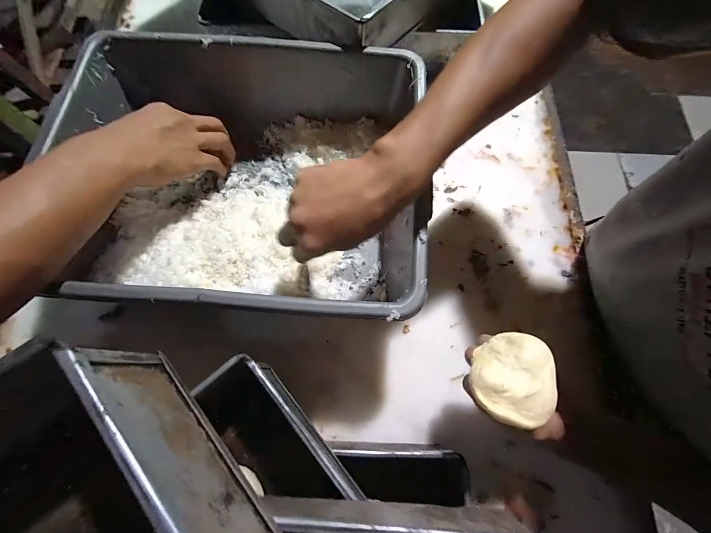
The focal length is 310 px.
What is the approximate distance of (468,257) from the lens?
415mm

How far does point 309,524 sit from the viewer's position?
150 millimetres

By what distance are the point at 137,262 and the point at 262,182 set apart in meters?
0.178

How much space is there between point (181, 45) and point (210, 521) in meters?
0.459

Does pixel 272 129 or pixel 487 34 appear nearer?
pixel 487 34

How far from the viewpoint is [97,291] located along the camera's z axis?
263mm

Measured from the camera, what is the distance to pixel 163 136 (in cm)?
33.0

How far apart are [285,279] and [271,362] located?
0.101 m

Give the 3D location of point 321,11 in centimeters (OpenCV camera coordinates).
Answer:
(-3.9, -29.5, 36.4)

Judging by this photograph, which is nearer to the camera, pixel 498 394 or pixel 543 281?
pixel 498 394

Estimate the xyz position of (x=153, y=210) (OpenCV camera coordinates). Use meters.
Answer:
(-0.256, -0.071, 0.399)

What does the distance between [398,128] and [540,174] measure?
318mm

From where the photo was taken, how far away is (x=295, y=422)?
223 millimetres

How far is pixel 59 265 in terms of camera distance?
0.259 m

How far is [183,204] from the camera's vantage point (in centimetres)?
42.1

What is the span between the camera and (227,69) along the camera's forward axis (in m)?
0.393

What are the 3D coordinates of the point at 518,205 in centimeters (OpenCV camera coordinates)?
(23.0, -8.6, 44.3)

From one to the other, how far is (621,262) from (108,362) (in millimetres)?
411

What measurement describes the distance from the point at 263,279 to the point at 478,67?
0.282 m

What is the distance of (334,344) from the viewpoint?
1.287 feet

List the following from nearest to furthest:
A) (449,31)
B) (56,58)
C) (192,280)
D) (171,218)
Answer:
(192,280), (171,218), (449,31), (56,58)

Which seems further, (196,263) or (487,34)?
(196,263)

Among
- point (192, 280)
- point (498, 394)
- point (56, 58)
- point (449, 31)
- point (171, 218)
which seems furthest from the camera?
point (56, 58)
